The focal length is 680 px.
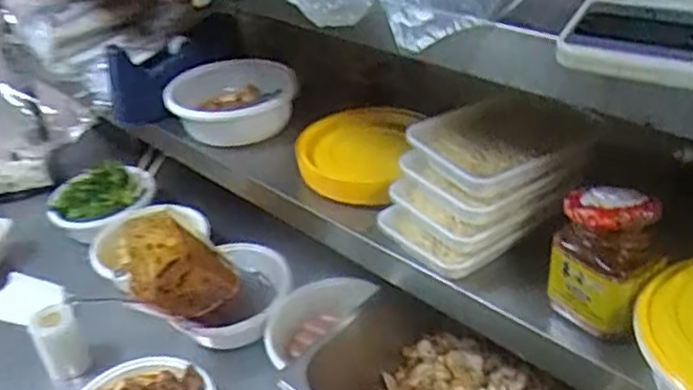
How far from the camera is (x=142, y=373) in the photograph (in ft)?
2.69

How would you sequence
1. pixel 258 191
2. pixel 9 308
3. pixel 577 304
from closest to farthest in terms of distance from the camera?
pixel 577 304 < pixel 258 191 < pixel 9 308

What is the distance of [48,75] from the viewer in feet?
3.84

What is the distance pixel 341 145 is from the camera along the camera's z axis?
82.5 centimetres

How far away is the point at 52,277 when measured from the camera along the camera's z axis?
109.0 centimetres

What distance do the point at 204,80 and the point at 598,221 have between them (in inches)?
24.86

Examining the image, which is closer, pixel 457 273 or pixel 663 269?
pixel 663 269

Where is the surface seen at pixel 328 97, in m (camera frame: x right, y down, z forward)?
(-0.027, -0.150, 1.040)

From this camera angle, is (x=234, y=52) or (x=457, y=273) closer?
(x=457, y=273)

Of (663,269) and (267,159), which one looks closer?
(663,269)

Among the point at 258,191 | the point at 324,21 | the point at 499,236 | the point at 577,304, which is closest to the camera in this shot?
the point at 324,21

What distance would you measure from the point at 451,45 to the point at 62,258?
0.89 m

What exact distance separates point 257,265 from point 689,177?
1.969 ft

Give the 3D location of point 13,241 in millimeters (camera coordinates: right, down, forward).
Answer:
(-584, 81, 1193)

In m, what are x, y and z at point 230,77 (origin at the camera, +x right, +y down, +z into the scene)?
(-0.165, -0.166, 0.963)

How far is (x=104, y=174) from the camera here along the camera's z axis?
1227 millimetres

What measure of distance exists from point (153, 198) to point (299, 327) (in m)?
0.41

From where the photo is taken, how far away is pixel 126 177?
123.6cm

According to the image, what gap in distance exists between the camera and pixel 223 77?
962mm

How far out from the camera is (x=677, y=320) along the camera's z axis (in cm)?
48.0

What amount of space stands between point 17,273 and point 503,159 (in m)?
0.85

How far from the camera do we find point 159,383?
805mm

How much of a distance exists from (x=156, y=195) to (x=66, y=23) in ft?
1.05
